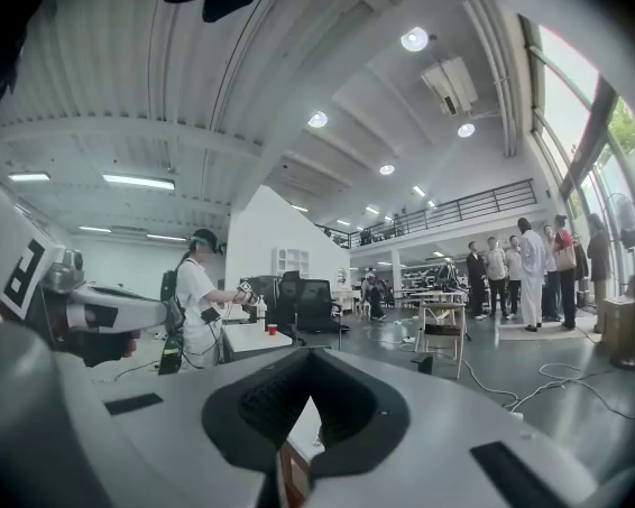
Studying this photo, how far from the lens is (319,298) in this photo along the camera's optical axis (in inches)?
87.94

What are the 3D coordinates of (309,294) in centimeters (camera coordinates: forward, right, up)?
(227.8, -11.5, -55.1)

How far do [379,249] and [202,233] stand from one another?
6.104 meters

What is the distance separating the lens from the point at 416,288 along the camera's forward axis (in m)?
5.323

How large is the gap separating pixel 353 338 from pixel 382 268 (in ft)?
16.017

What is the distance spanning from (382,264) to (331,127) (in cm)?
541.7

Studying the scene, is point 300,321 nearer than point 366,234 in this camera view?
Yes

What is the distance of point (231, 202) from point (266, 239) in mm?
1155

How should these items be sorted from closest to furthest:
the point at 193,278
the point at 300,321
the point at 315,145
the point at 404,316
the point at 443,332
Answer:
the point at 193,278
the point at 443,332
the point at 300,321
the point at 404,316
the point at 315,145

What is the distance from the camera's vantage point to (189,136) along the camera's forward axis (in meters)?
1.398

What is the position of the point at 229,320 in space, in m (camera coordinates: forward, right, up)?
(1.903, -1.106, -0.821)

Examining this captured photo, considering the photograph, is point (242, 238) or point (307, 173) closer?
point (242, 238)

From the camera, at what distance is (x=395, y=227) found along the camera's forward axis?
20.835 ft

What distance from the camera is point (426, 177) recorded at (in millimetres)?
5389

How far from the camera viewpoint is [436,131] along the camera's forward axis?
14.174 ft

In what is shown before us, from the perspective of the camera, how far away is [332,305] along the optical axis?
2.179m

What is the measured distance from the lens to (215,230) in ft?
14.866

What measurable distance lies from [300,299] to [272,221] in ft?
8.553

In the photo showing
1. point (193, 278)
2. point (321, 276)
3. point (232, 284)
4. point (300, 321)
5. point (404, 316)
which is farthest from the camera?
point (321, 276)

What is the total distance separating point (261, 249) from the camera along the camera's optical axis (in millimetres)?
3816

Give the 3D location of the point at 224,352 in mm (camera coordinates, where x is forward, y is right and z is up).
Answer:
(1316, -859, -906)

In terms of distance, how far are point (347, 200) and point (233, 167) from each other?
6.612 m

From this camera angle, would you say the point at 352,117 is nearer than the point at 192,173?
No
